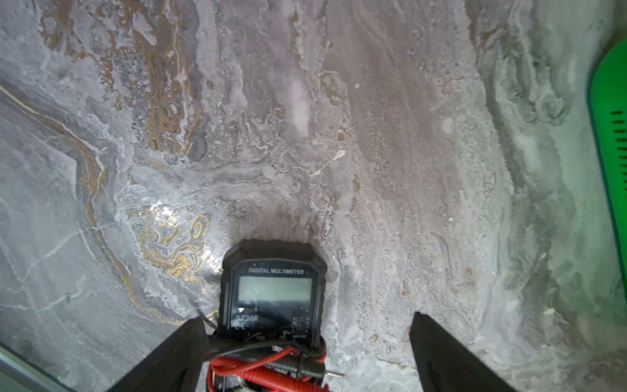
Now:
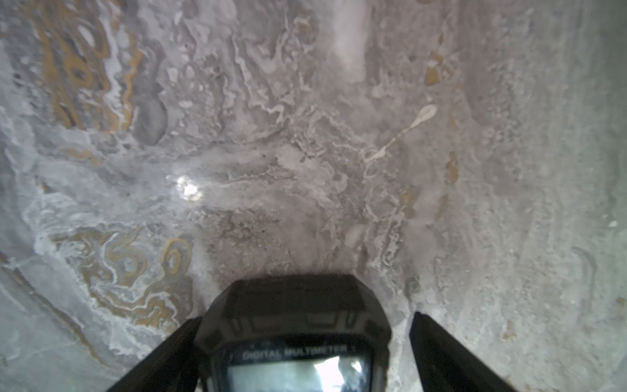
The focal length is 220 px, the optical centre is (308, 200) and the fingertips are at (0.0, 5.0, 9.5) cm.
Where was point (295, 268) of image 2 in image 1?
[270, 237]
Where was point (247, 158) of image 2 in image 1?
[247, 171]
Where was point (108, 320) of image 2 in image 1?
[148, 269]
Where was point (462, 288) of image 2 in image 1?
[371, 256]
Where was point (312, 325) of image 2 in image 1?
[287, 257]
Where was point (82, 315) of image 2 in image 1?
[132, 264]
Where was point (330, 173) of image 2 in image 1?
[291, 182]
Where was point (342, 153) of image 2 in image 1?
[297, 171]
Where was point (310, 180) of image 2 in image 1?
[280, 185]
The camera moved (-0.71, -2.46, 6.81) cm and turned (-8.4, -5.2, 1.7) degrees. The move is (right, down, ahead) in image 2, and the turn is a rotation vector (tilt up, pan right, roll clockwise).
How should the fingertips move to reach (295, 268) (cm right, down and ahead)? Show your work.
Same point in image 1: (270, 237)
Lens distortion: small
Corrected for the turn = (270, 237) rotated by (8.4, 5.2, -1.7) degrees = (291, 205)
Disparity in y = 205 − 268 = -63 px
Pixels from centre = 205 − 200 = 5 px
Depth = (focal length × move down − pixels from centre × move ahead) ÷ disparity = (220 × (-2.46) − 5 × 6.81) ÷ (-63) = (-541.2 − 34.05) ÷ (-63) = -575.25 ÷ (-63) = 9.1 cm
Right of the camera ≈ -0.5 cm
Down from the camera ≈ 2.6 cm
Offset = (right, down, depth) − fingertips = (-0.5, 2.6, 9.1) − (0.0, 5.0, 9.5) = (-0.5, -2.4, -0.4) cm
Between the fingers? no
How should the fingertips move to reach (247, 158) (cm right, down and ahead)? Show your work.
Same point in image 1: (247, 171)
Lens distortion: small
Corrected for the turn = (247, 171) rotated by (8.4, 5.2, -1.7) degrees = (265, 140)
Disparity in x = 265 − 247 = 18 px
Pixels from centre = 265 − 308 = -43 px
Depth = (focal length × move right − pixels from centre × move ahead) ÷ disparity = (220 × (-0.71) − (-43) × 6.81) ÷ 18 = (-156.2 − (-292.83)) ÷ 18 = 136.63 ÷ 18 = 7.6 cm
Right of the camera = (x − centre x) × depth ÷ focal length = (247 − 308) × 7.6 ÷ 220 = -2.1 cm
Down from the camera = (y − centre y) × depth ÷ focal length = (158 − 200) × 7.6 ÷ 220 = -1.5 cm
Offset = (right, down, depth) − fingertips = (-2.1, -1.5, 7.6) − (0.0, 5.0, 9.5) = (-2.1, -6.5, -1.9) cm
Between the fingers? no
